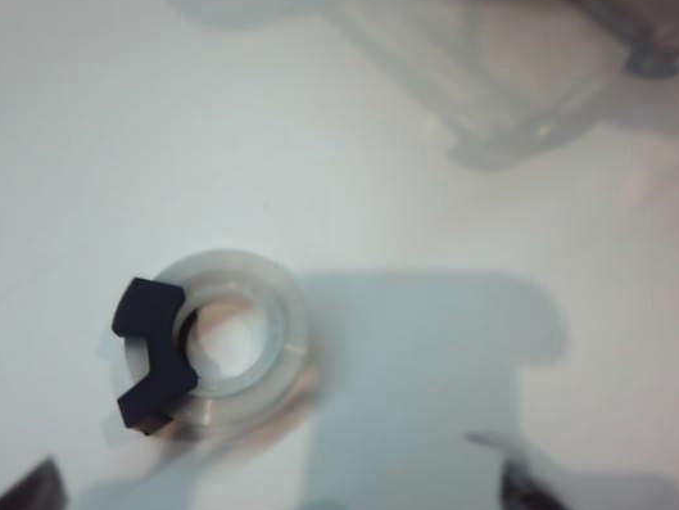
**How far does point (335, 219) lie from the point of view of this shot?**
around 18.7 cm

**What's the camera depth reading for the tape? Write "N/A" for anything that's not in the picture.**
around 16.8 cm

**What's the camera depth reading for point (444, 243)?**
around 18.3 cm

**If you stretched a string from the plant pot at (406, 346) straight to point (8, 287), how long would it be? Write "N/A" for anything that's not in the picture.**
N/A

